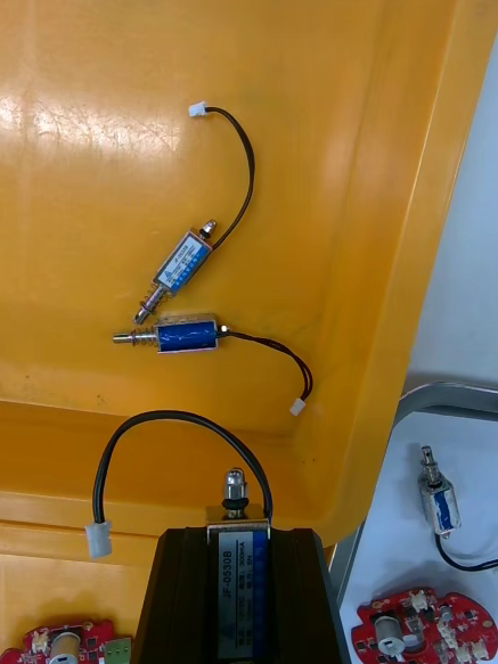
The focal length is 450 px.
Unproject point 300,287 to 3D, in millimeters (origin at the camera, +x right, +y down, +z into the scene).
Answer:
(26, -23, 229)

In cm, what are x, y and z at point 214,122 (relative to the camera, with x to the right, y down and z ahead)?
(-1.6, -9.6, 20.5)

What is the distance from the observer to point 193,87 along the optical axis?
0.656ft

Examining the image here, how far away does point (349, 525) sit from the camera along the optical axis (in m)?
0.192

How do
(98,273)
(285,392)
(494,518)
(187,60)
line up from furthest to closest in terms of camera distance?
(494,518), (285,392), (98,273), (187,60)

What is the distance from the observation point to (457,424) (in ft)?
0.839

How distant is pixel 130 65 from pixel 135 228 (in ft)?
0.233

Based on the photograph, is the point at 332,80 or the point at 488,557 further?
the point at 488,557

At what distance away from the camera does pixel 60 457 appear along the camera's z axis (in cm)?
20.2

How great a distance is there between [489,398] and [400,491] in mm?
81

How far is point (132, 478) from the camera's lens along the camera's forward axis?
0.646 feet

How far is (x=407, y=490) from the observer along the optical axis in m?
0.265

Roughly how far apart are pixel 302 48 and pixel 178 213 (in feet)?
0.303

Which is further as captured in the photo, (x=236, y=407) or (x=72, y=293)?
(x=236, y=407)

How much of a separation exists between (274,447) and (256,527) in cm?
14.9

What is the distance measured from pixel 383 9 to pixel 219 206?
0.112m

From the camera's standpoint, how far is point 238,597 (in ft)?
0.296

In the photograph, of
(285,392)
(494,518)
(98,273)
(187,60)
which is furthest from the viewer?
(494,518)

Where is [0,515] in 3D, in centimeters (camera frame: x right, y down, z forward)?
(-10.2, 7.5, 18.0)

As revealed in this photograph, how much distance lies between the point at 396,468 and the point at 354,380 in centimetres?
10.7

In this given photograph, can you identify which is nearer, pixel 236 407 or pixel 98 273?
pixel 98 273

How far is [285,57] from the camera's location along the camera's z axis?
19.9cm

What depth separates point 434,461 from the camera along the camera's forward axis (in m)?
0.256
